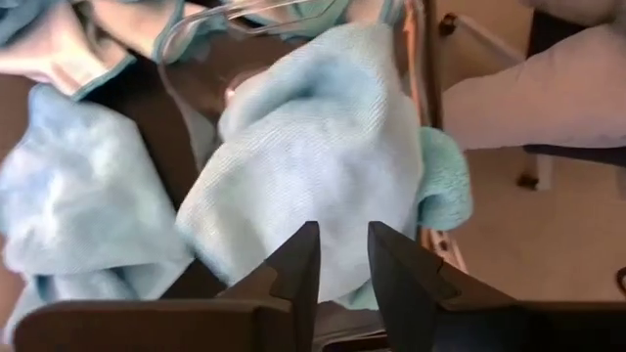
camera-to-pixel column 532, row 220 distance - 1112 millimetres
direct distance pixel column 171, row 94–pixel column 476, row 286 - 309 millimetres
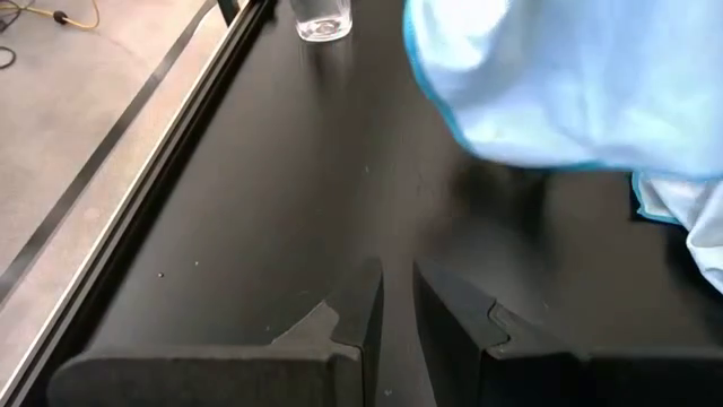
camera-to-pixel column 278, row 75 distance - 469 millimetres
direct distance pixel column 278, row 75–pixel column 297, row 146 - 121 millimetres
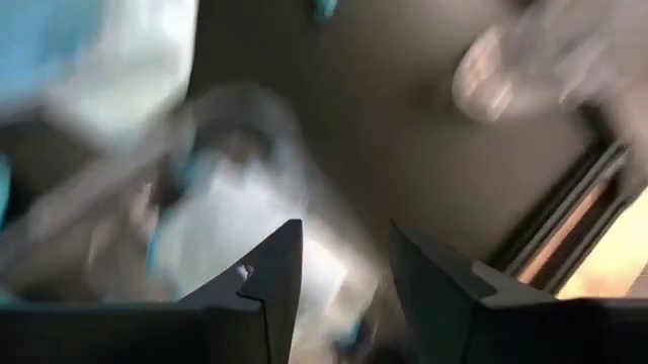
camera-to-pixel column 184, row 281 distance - 240 millimetres
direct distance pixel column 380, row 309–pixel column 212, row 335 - 300 millimetres
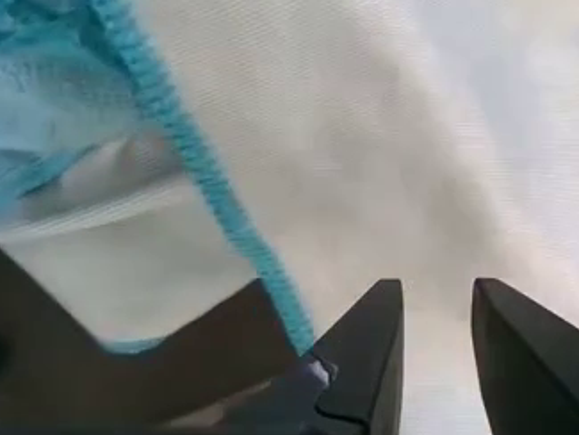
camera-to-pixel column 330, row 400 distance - 63 millimetres
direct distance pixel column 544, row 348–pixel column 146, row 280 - 152 millimetres
